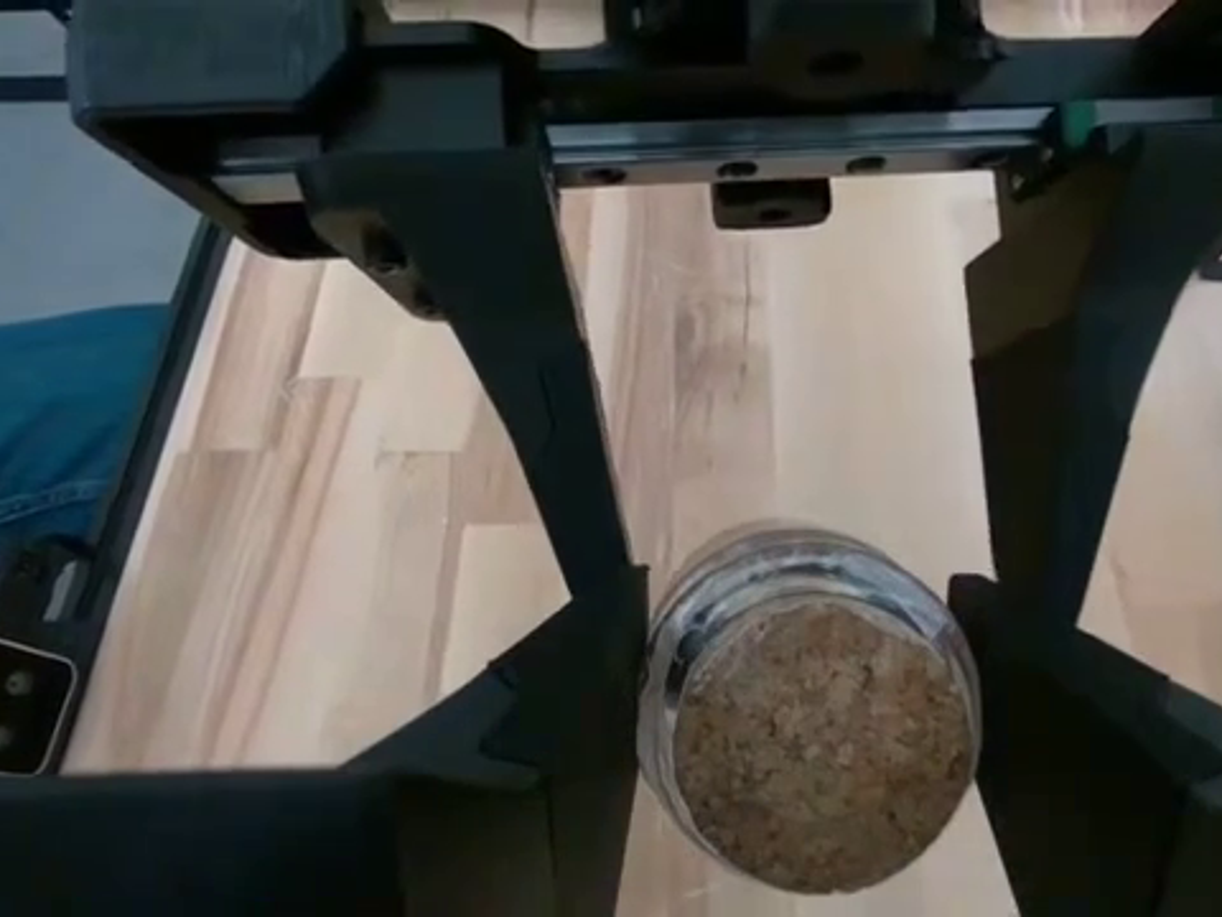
Prompt: Looking at the cork, how wide is it?
Response: 0.031 metres

